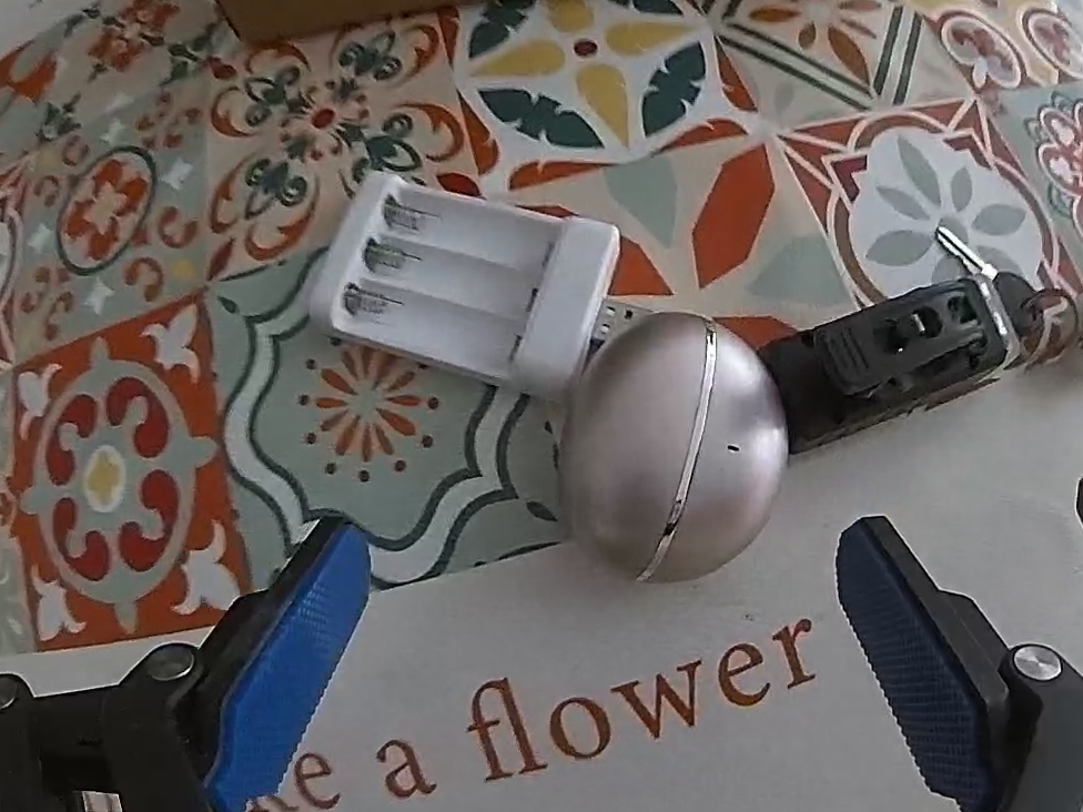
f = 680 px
Question: If the white battery charger and the black clip-like block at (906, 353) were packed in a box in reverse order from how the photo shows them, which side would the white battery charger be on, right or left?
Answer: right

Question: For someone behind the camera facing the same way, is the black clip-like block at (906, 353) on their right-hand side?
Answer: yes

